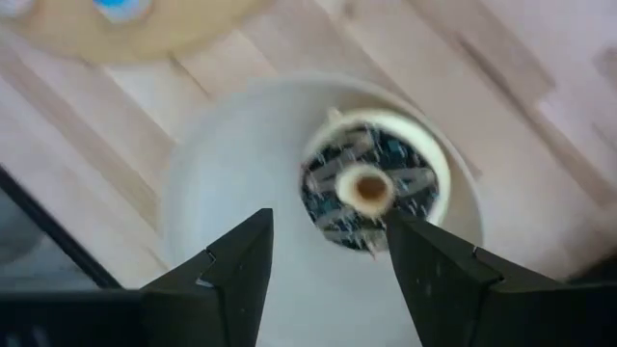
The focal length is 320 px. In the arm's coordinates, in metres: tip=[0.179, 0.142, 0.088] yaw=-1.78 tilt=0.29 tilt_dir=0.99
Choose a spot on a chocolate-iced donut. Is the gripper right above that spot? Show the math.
Chocolate-iced donut: at (371, 188)
Going straight down, the gripper lands at: (358, 179)
Offset right in the image ≈ 0.007 m
Offset up in the image ≈ -0.006 m
Image right, in the arm's axes = (cos(yaw), sin(yaw)) = (cos(-1.78), sin(-1.78)) = (-0.208, -0.978)
Image up, in the arm's axes = (-sin(yaw), cos(yaw)) = (0.978, -0.208)
Move = offset right * image right + offset up * image up = 0.007 * (-0.208, -0.978) + (-0.006) * (0.978, -0.208) = (-0.007, -0.006) m
Goal = tip + move = (0.179, 0.142) + (-0.007, -0.006) = (0.172, 0.136) m
Length of the move = sqrt((-0.007)^2 + (-0.006)^2) = 0.009 m
Lined up (within 0.02 m)? 0.009 < 0.02, so yes
